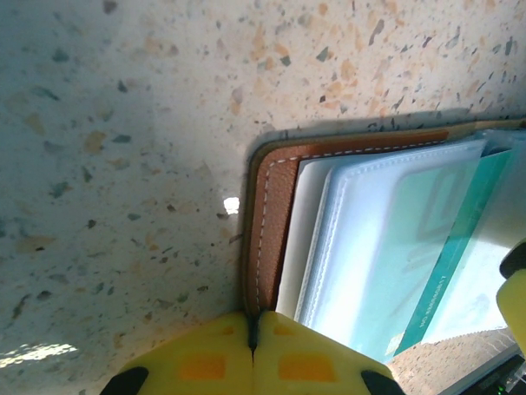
(1) How much should the end effector move right or left, up or down, and forward or back to get to the card holder @ column 271, row 217?
Solution: About 0 cm right, 4 cm up and 0 cm back.
